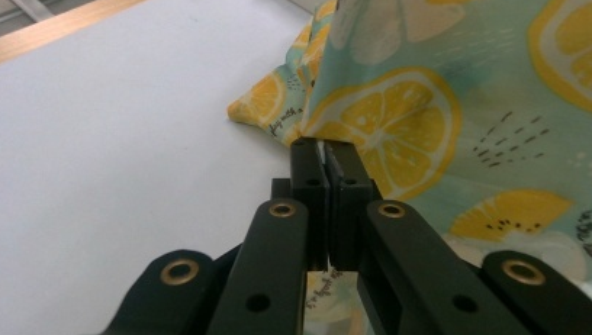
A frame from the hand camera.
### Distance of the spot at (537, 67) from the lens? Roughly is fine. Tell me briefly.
9 centimeters.

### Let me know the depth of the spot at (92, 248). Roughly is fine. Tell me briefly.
Roughly 17 centimeters from the viewpoint.

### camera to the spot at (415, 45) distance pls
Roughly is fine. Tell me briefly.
Approximately 9 centimeters.

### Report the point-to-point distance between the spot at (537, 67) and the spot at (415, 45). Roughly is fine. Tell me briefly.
approx 4 centimeters

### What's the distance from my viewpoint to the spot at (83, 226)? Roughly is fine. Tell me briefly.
Maybe 18 centimeters.

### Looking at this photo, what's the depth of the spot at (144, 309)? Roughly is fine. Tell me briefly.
The depth is 5 centimeters.

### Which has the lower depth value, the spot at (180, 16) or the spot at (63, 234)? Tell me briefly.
The spot at (63, 234) is closer.

